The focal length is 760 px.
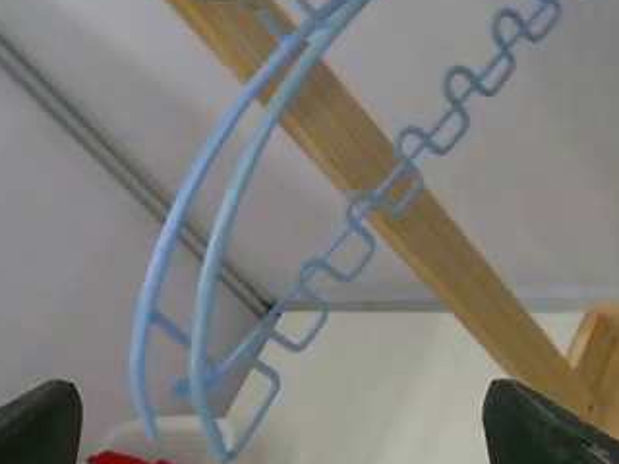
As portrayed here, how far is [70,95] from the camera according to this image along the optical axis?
98.1 cm

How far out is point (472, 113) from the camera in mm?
702

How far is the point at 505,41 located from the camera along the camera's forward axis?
2.041 feet

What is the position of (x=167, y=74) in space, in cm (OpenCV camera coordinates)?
(-15.9, -17.5, 85.8)

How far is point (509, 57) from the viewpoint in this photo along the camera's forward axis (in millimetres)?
630

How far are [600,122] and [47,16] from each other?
1.993 ft

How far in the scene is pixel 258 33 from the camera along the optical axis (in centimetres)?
43.6

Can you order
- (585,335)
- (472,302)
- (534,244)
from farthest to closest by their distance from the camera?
(534,244) → (585,335) → (472,302)

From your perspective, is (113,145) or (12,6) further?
(113,145)

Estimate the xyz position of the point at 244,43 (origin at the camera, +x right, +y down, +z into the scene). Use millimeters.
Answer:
(-36, -105, 433)

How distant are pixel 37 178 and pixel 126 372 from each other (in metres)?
0.29

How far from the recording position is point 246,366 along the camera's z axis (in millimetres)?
1062

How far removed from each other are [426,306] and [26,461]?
34.30 inches

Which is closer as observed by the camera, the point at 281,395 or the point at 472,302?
the point at 472,302

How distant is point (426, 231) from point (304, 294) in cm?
60.4

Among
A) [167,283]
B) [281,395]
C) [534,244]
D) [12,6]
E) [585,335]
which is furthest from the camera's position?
[167,283]

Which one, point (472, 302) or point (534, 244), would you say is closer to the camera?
point (472, 302)

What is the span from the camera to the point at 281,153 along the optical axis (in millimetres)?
881

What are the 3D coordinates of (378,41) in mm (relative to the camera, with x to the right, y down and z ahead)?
(61, -168, 687)

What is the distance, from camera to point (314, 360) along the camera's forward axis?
40.08 inches

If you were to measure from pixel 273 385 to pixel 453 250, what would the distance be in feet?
1.68

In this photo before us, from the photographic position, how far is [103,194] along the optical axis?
3.397ft

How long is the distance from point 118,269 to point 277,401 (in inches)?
11.19
